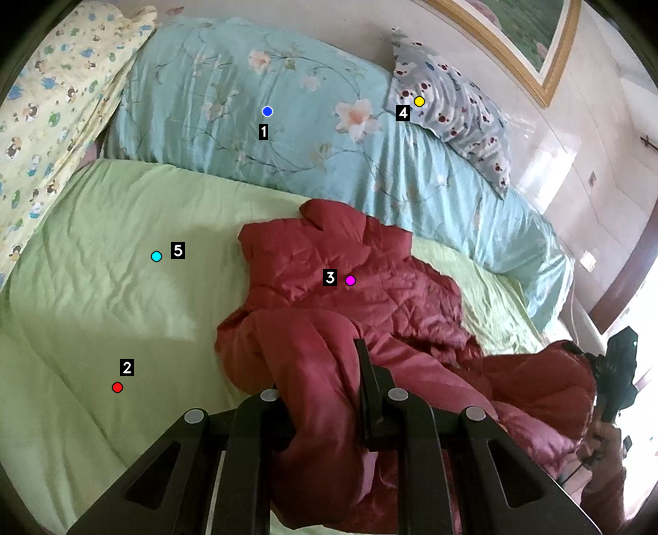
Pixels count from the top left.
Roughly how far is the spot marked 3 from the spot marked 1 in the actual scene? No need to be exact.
Around 16 inches
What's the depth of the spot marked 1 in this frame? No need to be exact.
Around 19 inches
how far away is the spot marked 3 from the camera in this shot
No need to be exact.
Around 15 inches
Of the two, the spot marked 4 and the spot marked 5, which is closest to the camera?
The spot marked 5
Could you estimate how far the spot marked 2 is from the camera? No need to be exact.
Around 8 inches
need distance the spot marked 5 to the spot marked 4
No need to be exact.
Around 28 inches
